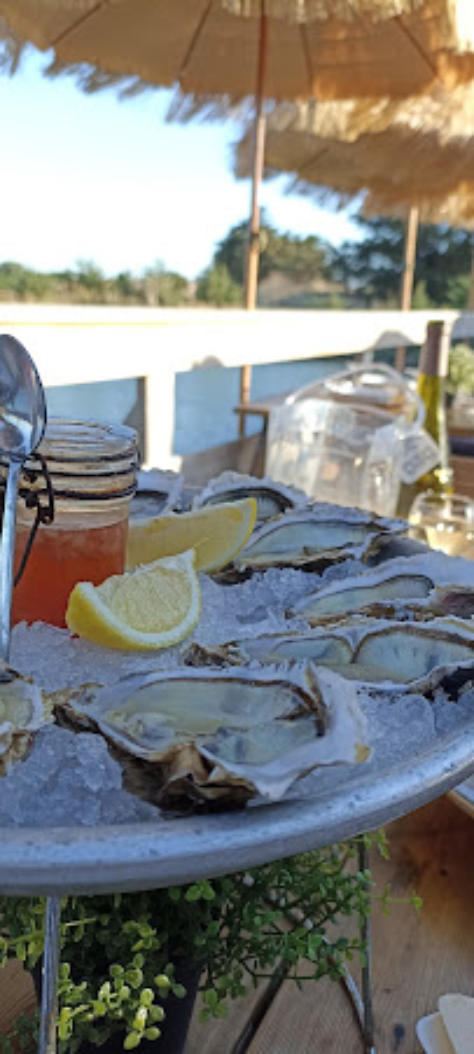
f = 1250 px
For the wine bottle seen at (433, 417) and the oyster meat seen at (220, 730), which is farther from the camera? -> The wine bottle.
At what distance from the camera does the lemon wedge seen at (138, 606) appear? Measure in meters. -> 0.571 m.
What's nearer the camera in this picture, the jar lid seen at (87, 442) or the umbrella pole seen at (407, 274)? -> The jar lid.
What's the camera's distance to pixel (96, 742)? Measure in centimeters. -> 44.9 cm.
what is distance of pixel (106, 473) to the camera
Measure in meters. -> 0.575 m.
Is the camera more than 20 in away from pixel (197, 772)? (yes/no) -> No.
